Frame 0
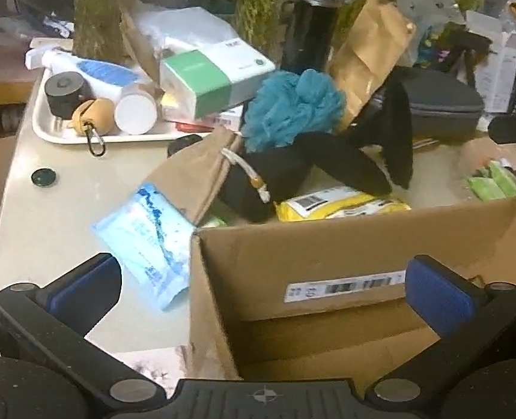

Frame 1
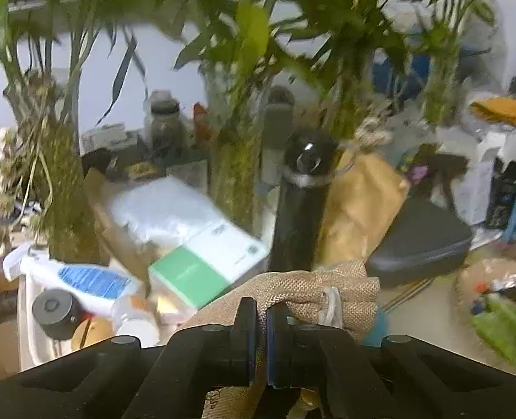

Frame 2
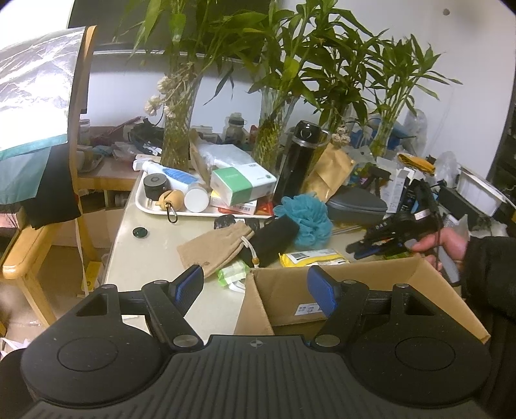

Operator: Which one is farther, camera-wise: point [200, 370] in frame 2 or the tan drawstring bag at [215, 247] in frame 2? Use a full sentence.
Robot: Between point [200, 370] in frame 2 and the tan drawstring bag at [215, 247] in frame 2, the object deeper in the scene is the tan drawstring bag at [215, 247] in frame 2.
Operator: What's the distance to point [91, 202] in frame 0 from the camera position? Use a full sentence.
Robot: In camera coordinates, point [91, 202] in frame 0 has a depth of 47.8 cm.
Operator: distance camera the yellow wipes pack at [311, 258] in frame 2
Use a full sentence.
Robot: The yellow wipes pack at [311, 258] in frame 2 has a depth from the camera of 42.7 cm.
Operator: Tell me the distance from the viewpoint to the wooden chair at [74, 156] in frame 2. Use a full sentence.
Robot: Along the camera's viewing axis, the wooden chair at [74, 156] in frame 2 is 55.2 cm out.
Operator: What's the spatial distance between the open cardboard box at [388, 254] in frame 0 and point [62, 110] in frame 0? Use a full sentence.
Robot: Measured point to point, the open cardboard box at [388, 254] in frame 0 and point [62, 110] in frame 0 are 46.5 cm apart.
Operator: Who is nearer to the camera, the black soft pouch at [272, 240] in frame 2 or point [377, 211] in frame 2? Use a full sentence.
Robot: Looking at the black soft pouch at [272, 240] in frame 2 and point [377, 211] in frame 2, the camera sits closer to the black soft pouch at [272, 240] in frame 2.
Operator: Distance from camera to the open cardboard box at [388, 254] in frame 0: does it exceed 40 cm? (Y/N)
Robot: N
